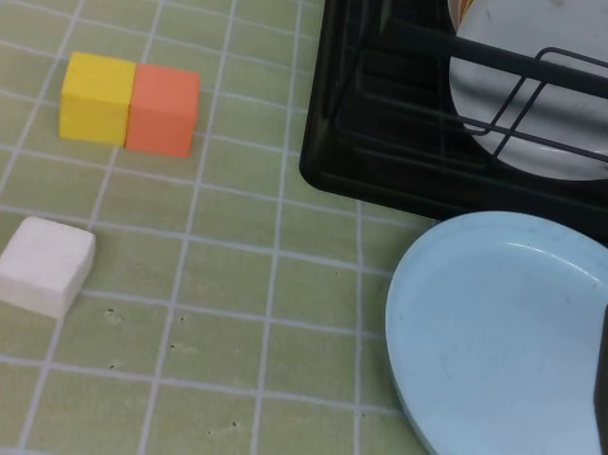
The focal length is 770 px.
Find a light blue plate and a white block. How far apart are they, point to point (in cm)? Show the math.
Light blue plate: pixel (508, 328), depth ≈ 45.4 cm
White block: pixel (45, 264), depth ≈ 37.1 cm
Offset across the image ≈ 24.3 cm
Depth offset = 45.4 - 37.1 = 8.3 cm
Straight-line distance = √(offset across the image² + depth offset²) = √(24.3² + 8.3²) = 25.7 cm
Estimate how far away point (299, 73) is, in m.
0.571
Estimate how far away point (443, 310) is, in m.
0.450
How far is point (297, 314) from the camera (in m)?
0.421
